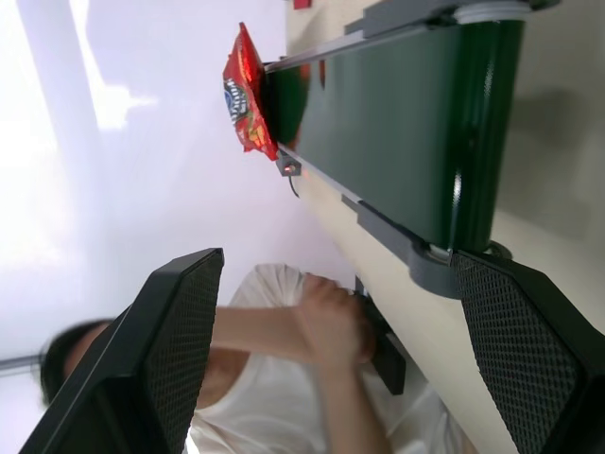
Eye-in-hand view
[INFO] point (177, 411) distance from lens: 7.0 centimetres
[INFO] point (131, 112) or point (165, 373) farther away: point (131, 112)
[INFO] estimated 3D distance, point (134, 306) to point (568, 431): 7.7 centimetres
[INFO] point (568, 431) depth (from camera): 6.1 centimetres
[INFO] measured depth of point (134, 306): 6.9 centimetres
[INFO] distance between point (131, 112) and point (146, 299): 85.5 centimetres
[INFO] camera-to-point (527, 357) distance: 7.0 centimetres
